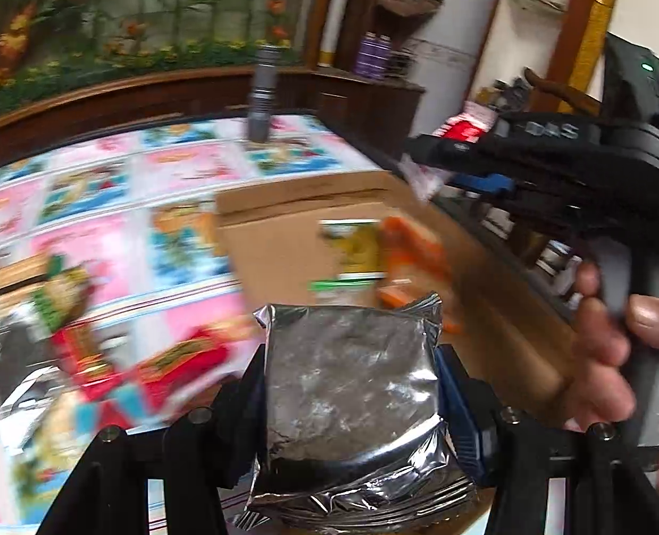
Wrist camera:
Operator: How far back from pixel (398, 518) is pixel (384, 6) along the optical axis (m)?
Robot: 1.046
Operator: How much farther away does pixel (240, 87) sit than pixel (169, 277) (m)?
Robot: 0.869
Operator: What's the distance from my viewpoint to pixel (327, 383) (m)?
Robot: 0.096
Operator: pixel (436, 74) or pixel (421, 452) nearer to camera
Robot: pixel (421, 452)
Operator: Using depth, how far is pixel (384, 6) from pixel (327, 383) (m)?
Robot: 1.615
